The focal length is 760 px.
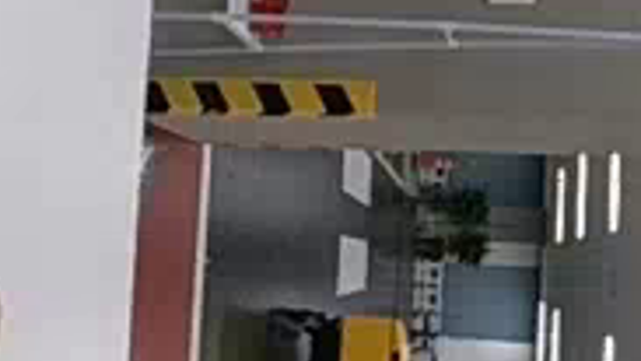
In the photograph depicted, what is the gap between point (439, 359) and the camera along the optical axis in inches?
560.70

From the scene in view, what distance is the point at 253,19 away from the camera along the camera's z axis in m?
1.87

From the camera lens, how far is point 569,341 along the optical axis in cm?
1132.5

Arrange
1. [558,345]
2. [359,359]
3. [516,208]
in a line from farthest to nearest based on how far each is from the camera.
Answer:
[516,208] > [558,345] > [359,359]

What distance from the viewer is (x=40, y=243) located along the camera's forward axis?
0.47 meters

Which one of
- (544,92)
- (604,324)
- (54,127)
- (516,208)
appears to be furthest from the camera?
(516,208)

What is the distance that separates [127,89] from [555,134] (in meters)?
2.08

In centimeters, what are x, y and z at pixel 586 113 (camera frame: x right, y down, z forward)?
(72.5, -18.1, 212.1)

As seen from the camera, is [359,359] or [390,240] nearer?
[359,359]

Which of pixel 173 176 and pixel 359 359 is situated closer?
pixel 173 176

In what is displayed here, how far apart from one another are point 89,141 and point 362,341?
172.02 inches

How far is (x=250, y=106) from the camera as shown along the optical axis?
2.26m

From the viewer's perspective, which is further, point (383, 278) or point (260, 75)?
point (383, 278)

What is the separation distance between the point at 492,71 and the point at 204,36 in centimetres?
83.9

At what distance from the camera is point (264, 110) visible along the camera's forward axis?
2.25m

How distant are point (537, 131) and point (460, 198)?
40.115 ft

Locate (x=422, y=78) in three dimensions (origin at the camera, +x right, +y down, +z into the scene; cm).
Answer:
(28.2, -28.5, 216.6)

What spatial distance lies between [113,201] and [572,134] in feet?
6.93

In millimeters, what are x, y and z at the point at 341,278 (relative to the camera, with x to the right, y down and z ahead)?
(179, 884, 6831)

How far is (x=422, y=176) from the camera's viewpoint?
13.81m

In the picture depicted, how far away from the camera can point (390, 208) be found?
10.42 metres

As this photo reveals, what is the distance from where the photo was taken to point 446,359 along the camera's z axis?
1419.5 centimetres

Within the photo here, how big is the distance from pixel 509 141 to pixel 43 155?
7.480 ft
